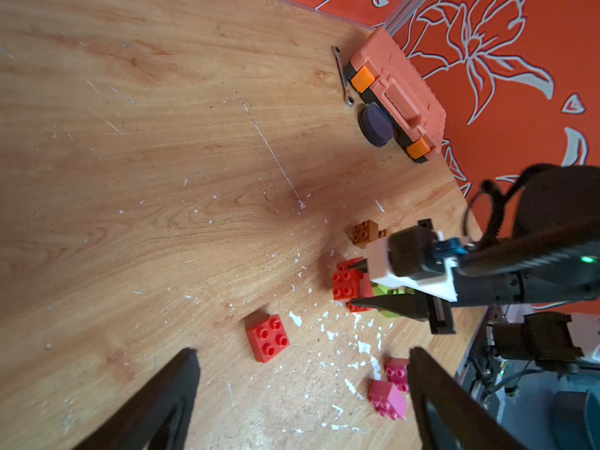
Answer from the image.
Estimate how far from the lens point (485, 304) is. 244 mm
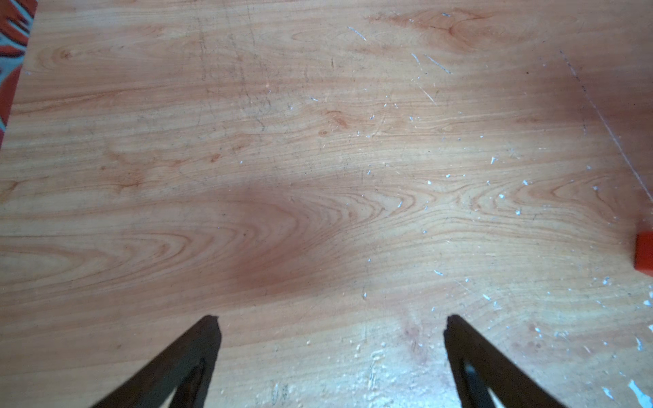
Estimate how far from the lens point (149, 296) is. 169 mm
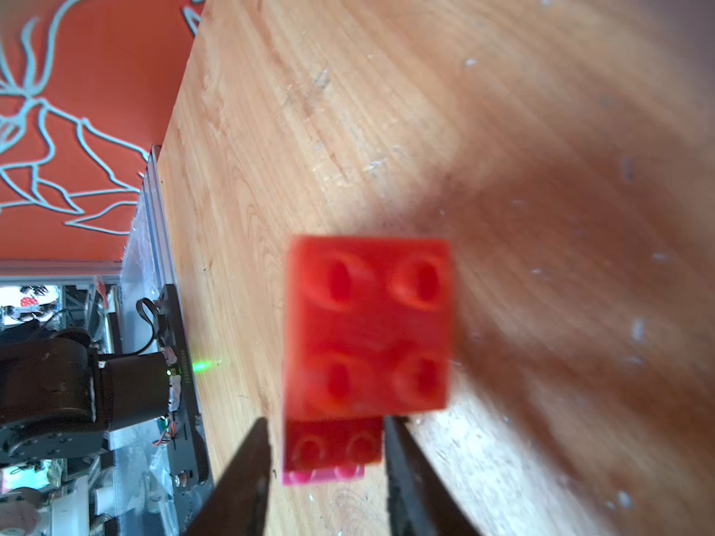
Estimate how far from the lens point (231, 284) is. 243 mm
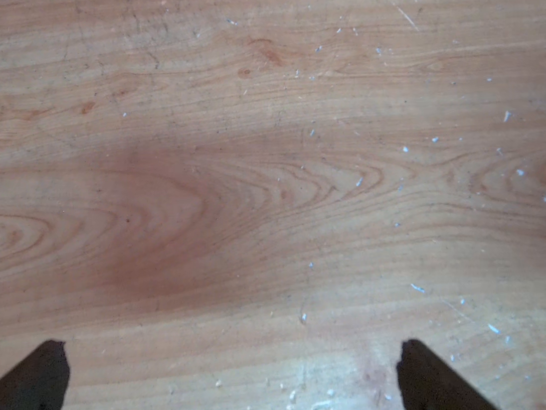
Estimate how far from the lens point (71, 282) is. 170 mm
